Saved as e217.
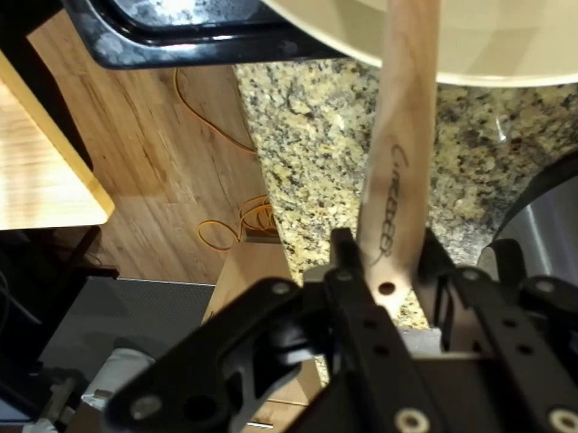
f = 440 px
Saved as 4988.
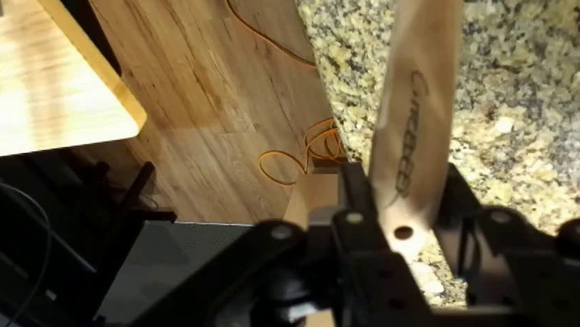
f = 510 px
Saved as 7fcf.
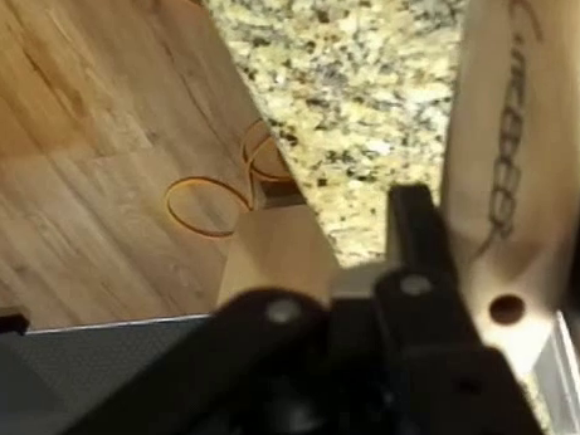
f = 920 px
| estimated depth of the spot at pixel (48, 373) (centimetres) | 267 |
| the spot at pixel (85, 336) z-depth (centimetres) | 249 |
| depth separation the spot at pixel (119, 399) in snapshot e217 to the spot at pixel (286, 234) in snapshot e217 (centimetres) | 39 |
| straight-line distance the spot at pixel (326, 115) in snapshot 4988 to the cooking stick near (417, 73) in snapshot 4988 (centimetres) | 155 |
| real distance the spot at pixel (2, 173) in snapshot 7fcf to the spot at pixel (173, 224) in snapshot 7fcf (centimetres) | 38 |
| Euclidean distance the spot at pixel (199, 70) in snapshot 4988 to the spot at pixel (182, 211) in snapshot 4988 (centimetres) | 94 |
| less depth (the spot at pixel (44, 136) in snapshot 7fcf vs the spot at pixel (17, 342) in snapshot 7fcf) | spot at pixel (44, 136) in snapshot 7fcf |
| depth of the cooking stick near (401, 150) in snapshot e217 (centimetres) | 14 |
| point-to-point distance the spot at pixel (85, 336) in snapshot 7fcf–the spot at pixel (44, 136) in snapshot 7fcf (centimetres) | 77 |
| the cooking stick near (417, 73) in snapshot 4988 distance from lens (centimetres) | 14 |
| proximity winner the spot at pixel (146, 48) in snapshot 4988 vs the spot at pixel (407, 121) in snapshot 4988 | spot at pixel (407, 121) in snapshot 4988 |
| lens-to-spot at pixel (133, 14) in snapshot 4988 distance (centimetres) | 158 |
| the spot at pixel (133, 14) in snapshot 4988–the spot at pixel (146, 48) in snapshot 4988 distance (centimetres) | 13 |
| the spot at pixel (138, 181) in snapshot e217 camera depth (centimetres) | 183 |
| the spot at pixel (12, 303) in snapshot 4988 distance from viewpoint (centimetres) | 170 |
